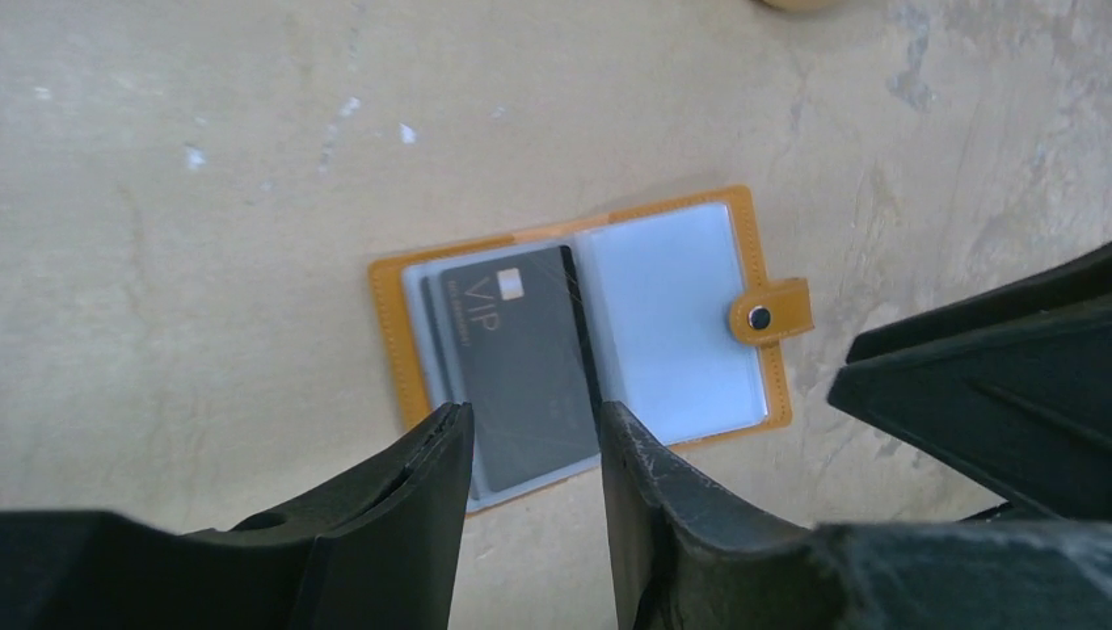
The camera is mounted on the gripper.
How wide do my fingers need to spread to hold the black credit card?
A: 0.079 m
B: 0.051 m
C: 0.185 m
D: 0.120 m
B: 0.051 m

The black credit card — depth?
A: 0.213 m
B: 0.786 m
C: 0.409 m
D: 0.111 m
A: 0.213 m

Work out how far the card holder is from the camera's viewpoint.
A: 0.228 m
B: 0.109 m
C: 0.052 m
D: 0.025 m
A: 0.228 m

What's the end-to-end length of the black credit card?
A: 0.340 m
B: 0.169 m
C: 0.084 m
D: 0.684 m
C: 0.084 m

